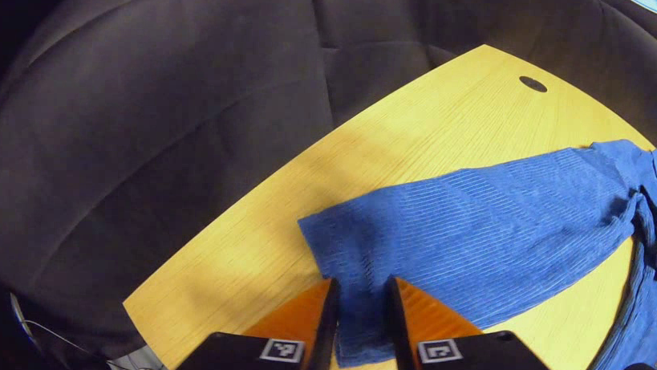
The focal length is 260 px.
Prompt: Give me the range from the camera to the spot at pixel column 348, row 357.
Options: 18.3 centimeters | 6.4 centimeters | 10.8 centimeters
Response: 10.8 centimeters

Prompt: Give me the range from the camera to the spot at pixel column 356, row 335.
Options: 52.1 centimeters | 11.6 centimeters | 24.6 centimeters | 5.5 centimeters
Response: 11.6 centimeters

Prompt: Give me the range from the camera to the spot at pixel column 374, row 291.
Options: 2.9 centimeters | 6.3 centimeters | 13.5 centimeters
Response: 13.5 centimeters

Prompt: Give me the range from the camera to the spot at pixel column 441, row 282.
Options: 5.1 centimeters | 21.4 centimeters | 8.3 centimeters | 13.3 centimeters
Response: 13.3 centimeters

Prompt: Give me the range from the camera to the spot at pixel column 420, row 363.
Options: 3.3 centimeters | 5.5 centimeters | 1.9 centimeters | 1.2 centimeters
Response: 5.5 centimeters

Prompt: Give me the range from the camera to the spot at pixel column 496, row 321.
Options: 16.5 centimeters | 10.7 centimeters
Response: 10.7 centimeters

